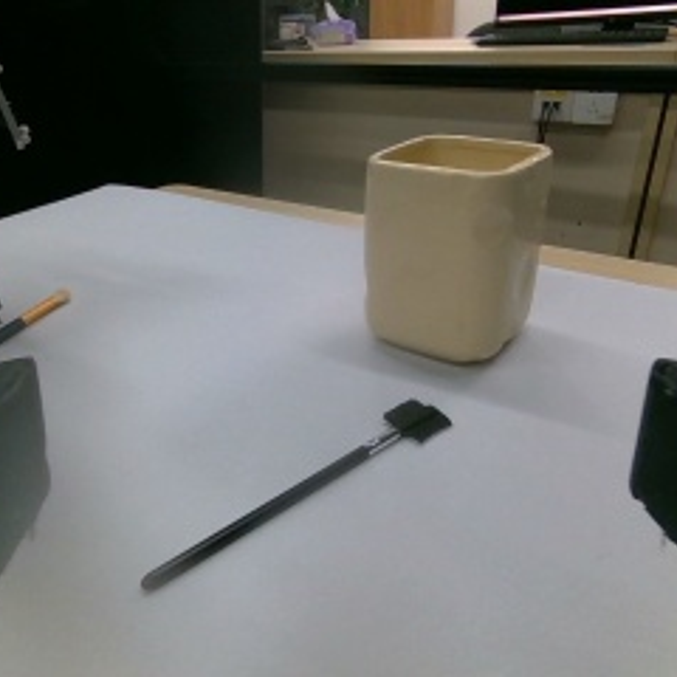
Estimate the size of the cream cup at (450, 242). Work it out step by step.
Real span ≈ 13.5 cm
Opposite edges: (438, 358), (462, 136)
Apparent span = √((462 − 438)² + (358 − 136)²) = 223 px
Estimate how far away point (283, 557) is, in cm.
23.5
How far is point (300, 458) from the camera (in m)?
0.285
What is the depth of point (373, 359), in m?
0.360
